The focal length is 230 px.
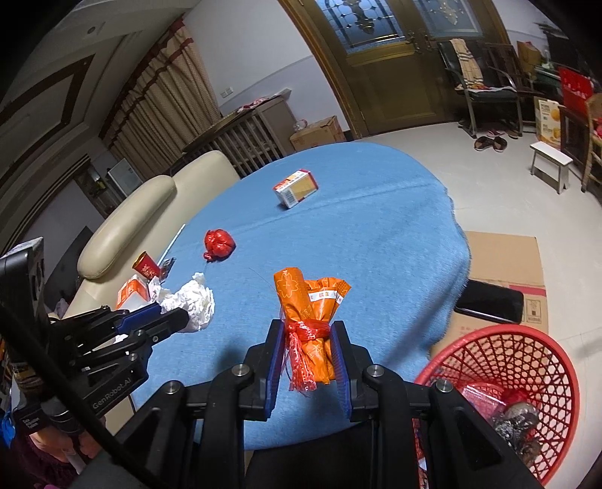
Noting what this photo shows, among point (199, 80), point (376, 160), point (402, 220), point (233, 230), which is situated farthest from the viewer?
point (199, 80)

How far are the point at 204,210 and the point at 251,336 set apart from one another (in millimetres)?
699

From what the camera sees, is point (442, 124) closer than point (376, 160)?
No

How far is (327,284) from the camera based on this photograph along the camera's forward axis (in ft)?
0.450

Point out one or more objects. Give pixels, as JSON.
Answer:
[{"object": "red mesh basket", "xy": [527, 361]}]

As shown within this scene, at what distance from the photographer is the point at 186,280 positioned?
0.499m

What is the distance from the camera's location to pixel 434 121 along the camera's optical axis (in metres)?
1.903

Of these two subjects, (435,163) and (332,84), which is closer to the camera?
(435,163)

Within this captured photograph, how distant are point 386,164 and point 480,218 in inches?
35.72

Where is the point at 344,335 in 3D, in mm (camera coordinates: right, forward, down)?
(19, 107, 34)

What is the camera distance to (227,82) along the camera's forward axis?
2048mm

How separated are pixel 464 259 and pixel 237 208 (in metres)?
0.595

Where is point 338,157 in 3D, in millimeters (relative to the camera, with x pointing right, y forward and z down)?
(91, 577, -294)

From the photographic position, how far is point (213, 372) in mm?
276

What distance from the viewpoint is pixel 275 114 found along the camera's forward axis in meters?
1.969

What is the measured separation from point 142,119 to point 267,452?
429.7cm

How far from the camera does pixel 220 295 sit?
15.33 inches

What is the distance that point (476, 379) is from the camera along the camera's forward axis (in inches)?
9.84
